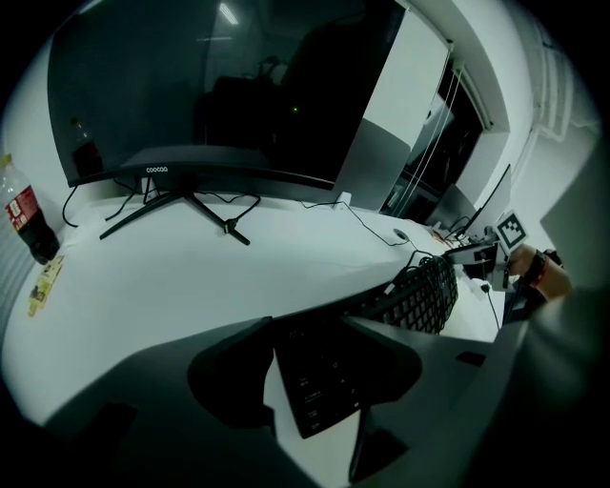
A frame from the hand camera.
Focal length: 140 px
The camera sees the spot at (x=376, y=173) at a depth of 365 mm.
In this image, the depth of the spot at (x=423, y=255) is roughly 380 mm.
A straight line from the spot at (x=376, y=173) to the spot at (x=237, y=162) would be 361 mm long.
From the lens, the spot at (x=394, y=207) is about 904 mm away.
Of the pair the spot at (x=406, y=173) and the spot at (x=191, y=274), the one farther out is the spot at (x=406, y=173).
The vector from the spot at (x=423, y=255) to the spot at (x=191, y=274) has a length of 575 mm.
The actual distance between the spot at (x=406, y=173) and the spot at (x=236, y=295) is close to 1069 mm.
